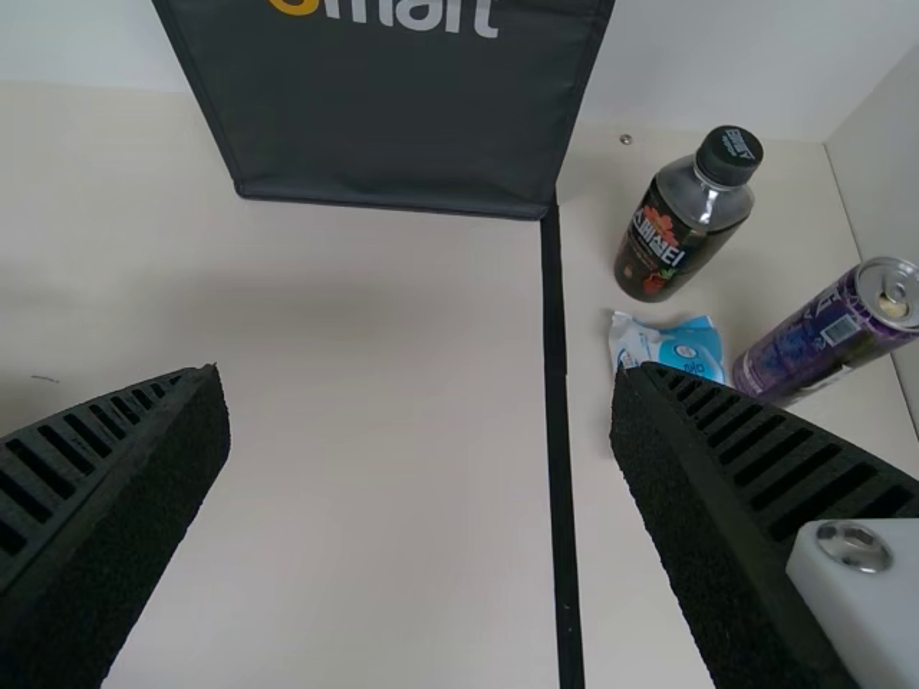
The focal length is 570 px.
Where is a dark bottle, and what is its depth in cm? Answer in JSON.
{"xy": [675, 230], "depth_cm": 41.8}
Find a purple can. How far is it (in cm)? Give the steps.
Location: (819, 342)
Edges: (812, 299), (849, 370)
Size in the image = sqrt((849 - 812)^2 + (370 - 299)^2) = 80 px
Actual size ≈ 5.6 cm
Depth = focal length * actual size / size in the image = 570 * 5.6 / 80 = 39.9 cm
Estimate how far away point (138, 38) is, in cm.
51.7
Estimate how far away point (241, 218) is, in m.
0.51
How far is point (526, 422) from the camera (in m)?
0.45
